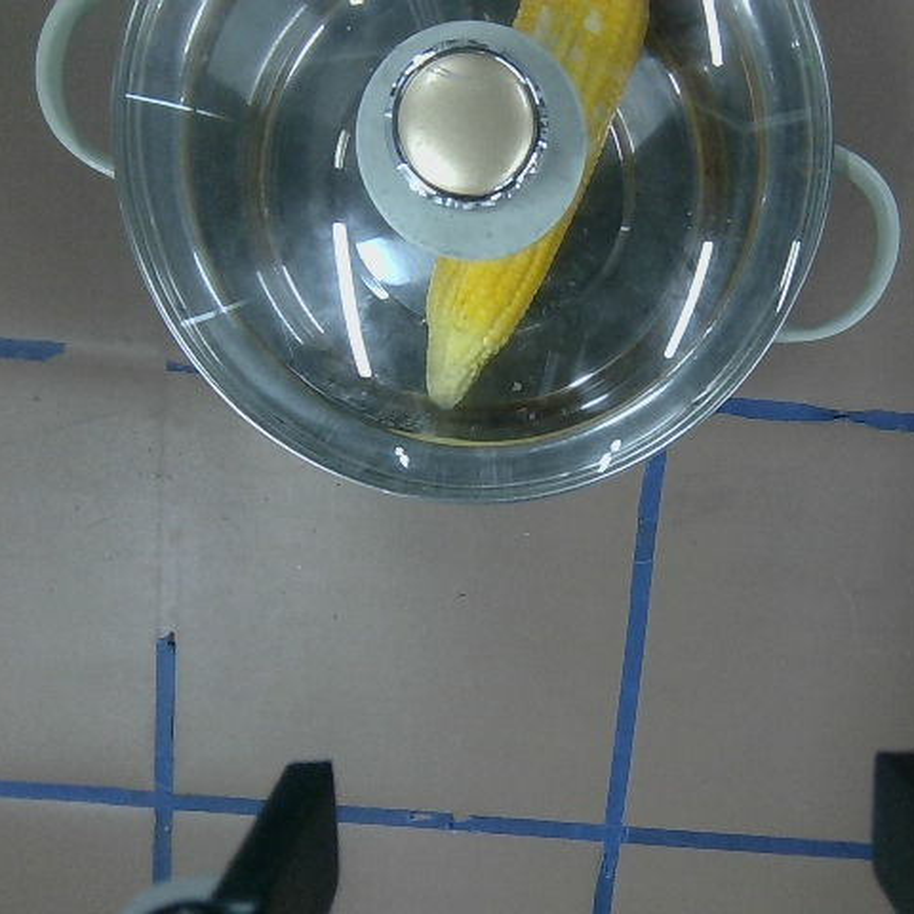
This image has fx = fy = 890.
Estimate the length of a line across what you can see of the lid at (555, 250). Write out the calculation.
Physical span ≈ 23.1 cm
Endpoints: (136, 250), (814, 250)
Span in the image = 814 − 136 = 678 px
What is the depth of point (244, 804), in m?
0.479
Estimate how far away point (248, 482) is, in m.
0.452
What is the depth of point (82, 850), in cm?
48.2
